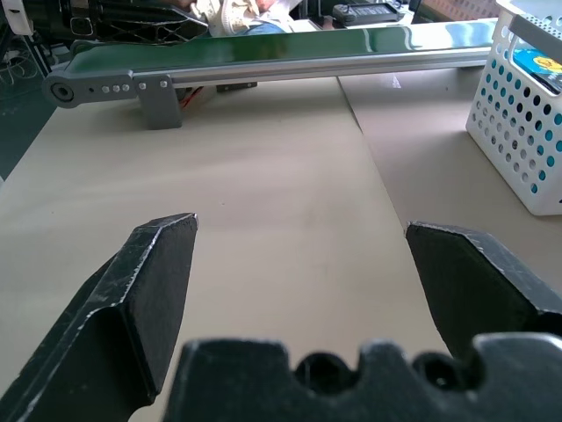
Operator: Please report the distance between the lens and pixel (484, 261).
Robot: ~68 millimeters
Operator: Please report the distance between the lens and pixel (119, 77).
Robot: ~345 millimeters
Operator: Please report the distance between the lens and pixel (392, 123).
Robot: ~394 millimeters
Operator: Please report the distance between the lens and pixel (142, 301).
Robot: ~64 millimeters
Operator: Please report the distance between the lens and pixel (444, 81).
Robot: ~474 millimeters
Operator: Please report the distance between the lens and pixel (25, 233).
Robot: ~292 millimeters
